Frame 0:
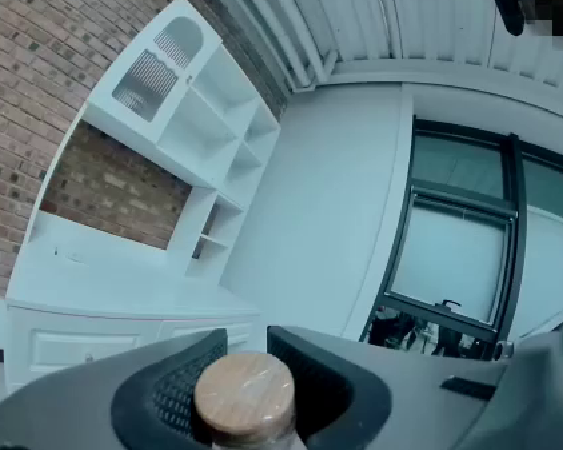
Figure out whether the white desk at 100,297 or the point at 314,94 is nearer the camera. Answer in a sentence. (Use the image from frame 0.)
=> It looks like the white desk at 100,297 is nearer.
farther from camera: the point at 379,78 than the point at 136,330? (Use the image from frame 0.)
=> Yes.
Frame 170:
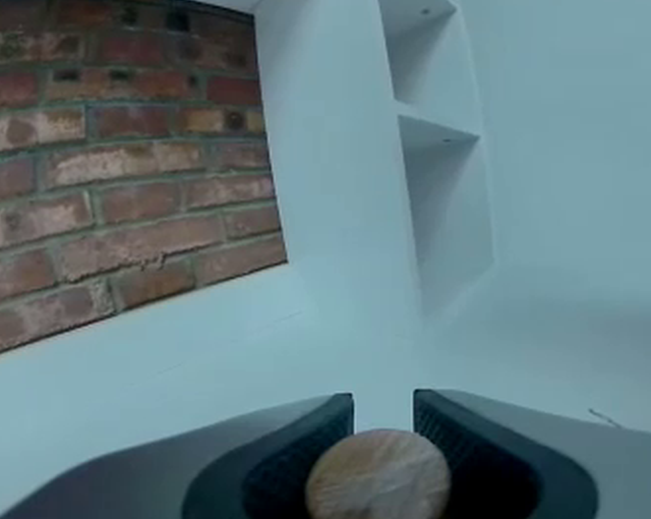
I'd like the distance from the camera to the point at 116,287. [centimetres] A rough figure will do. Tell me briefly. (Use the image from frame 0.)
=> Around 45 centimeters.
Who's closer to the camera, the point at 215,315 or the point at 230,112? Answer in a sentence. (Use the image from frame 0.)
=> The nearer one is the point at 215,315.
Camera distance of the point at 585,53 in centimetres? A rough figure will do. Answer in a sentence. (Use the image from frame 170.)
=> I'd say 33 centimeters.
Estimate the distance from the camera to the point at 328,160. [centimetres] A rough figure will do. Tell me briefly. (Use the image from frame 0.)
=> 148 centimeters from the camera.
